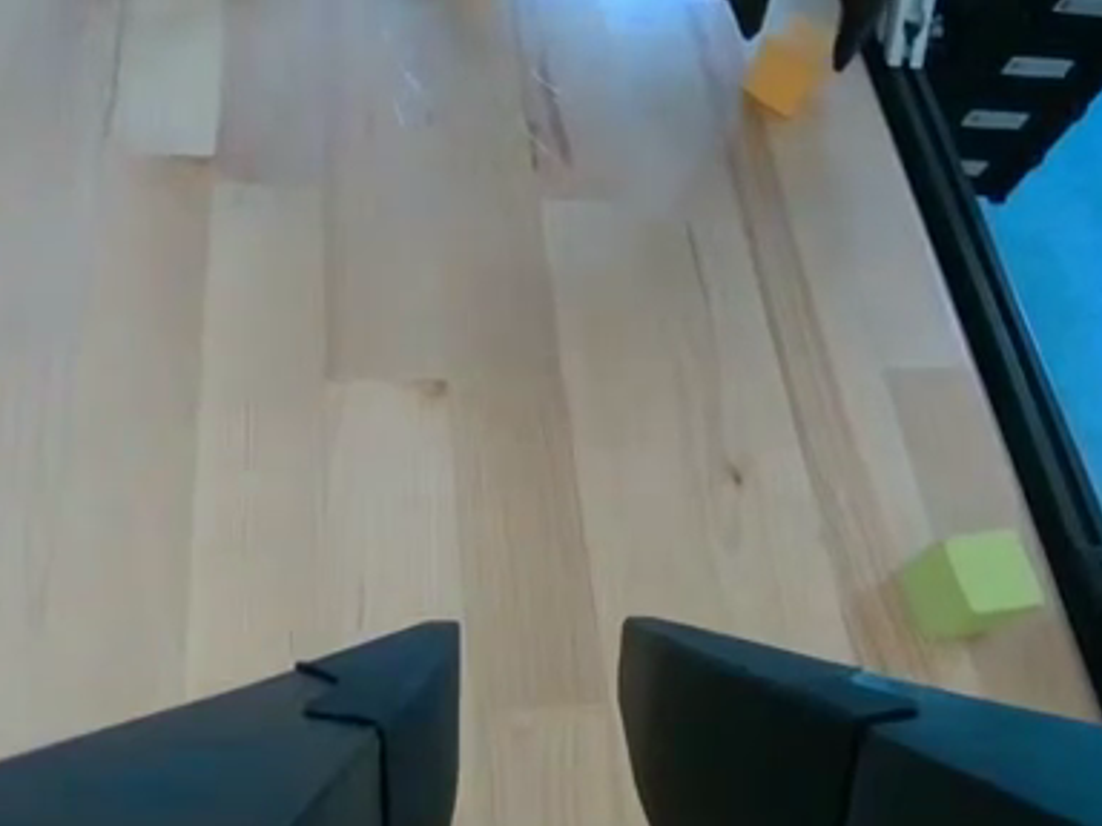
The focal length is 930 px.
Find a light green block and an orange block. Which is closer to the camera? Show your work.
Light green block: at (971, 586), depth ≈ 32.4 cm
Orange block: at (793, 64), depth ≈ 45.1 cm
Depths: 32.4 < 45.1
Closer to the camera: light green block
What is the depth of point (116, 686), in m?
0.299
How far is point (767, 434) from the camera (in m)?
0.379
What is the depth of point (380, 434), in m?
0.354
